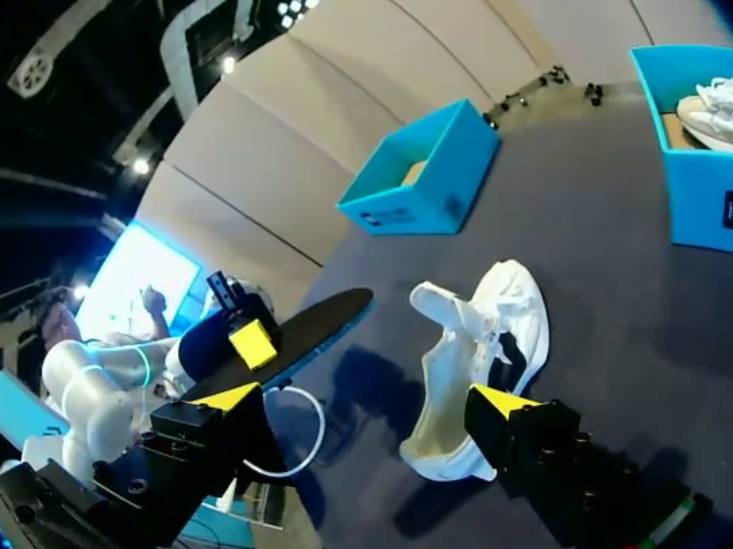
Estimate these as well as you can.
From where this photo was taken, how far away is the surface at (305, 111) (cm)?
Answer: 175
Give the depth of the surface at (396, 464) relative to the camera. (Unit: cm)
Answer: 36
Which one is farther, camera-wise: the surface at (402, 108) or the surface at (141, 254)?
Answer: surface at (402, 108)
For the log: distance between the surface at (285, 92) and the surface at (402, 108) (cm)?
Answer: 102
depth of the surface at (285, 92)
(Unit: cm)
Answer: 166
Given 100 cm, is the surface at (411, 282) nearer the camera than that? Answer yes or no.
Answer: Yes
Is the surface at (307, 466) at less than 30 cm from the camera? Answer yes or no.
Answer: No
